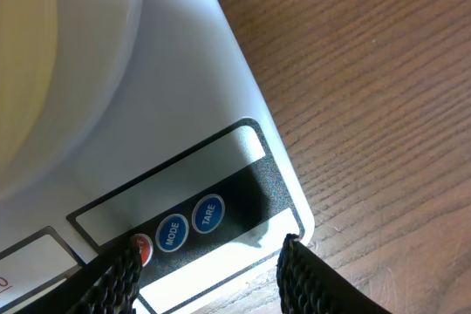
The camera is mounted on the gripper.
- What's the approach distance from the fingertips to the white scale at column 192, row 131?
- That'd be 1.3 centimetres.
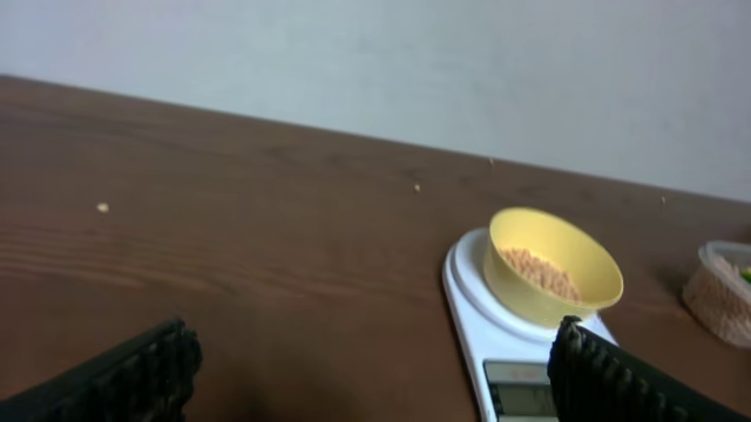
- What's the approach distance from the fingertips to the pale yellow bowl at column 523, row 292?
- That'd be 16.9 centimetres.
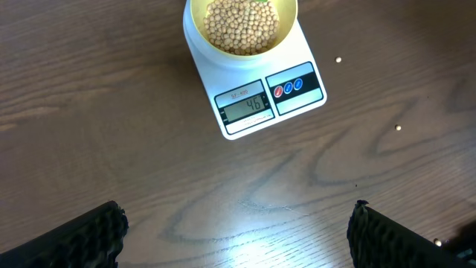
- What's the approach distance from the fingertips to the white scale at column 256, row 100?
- That'd be 23.7 centimetres.
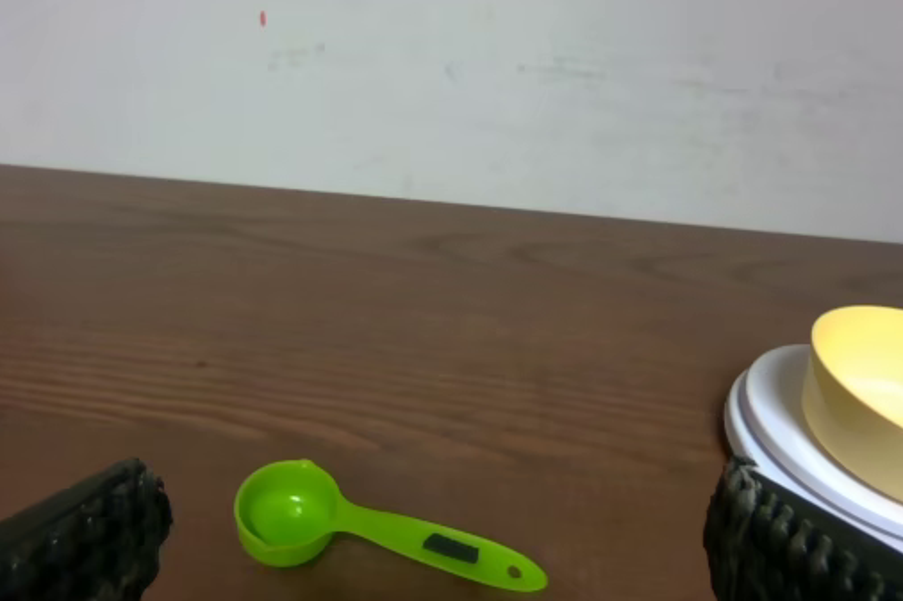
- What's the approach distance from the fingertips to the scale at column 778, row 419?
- That'd be 17.6 centimetres.
